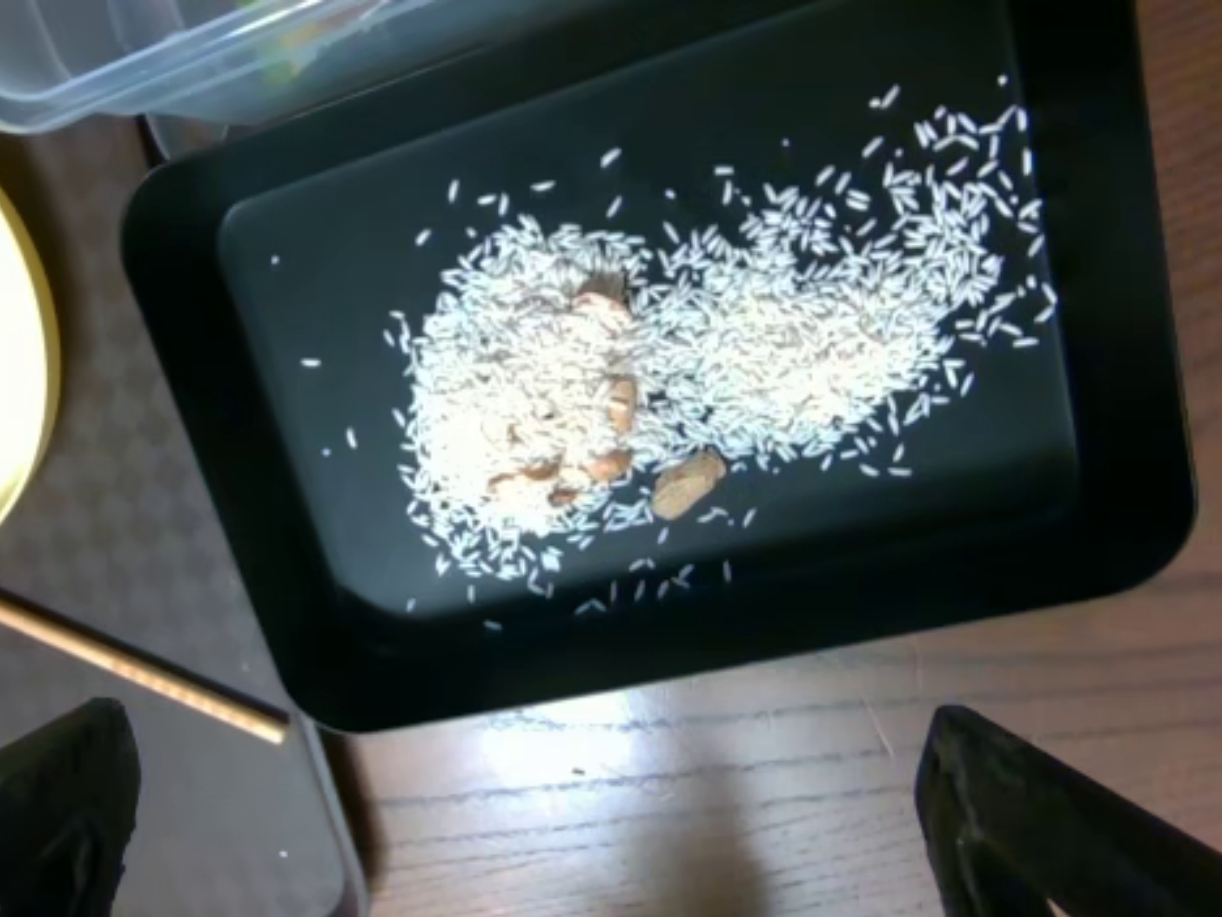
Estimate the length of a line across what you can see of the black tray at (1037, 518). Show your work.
Real size ≈ 27.4 cm
Edge pixels: (189, 428), (1161, 242)
Apparent size = √((1161 − 189)² + (428 − 242)²) = 990 px
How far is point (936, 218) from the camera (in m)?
0.246
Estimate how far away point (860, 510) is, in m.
0.272
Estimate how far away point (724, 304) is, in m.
0.261
